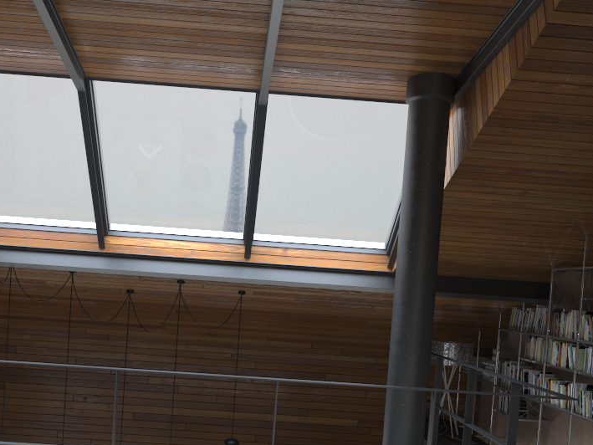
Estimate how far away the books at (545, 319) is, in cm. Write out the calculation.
Opposite edges: (544, 306), (545, 333)
Physical size ≈ 24.2 cm
Size in pixels = √((545 − 544)² + (333 − 306)²) = 27 px
Focal length ≈ 740 px
Distance from the camera = focal length × physical size / size in pixels = 740 × 24.2 / 27 = 663.3 cm
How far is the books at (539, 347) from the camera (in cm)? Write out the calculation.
Opposite edges: (525, 349), (551, 349)
Physical size ≈ 23.7 cm
Size in pixels = 551 − 525 = 26 px
Distance from the camera = focal length × physical size / size in pixels = 740 × 23.7 / 26 = 674.5 cm
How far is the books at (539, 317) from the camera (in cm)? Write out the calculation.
Opposite edges: (542, 306), (537, 332)
Physical size ≈ 25.1 cm
Size in pixels = √((542 − 537)² + (332 − 306)²) = 26 px
Distance from the camera = focal length × physical size / size in pixels = 740 × 25.1 / 26 = 714.4 cm
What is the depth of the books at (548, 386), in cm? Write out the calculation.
Opposite edges: (546, 372), (547, 402)
Physical size ≈ 26.7 cm
Size in pixels = √((547 − 546)² + (402 − 372)²) = 30 px
Distance from the camera = focal length × physical size / size in pixels = 740 × 26.7 / 30 = 658.6 cm
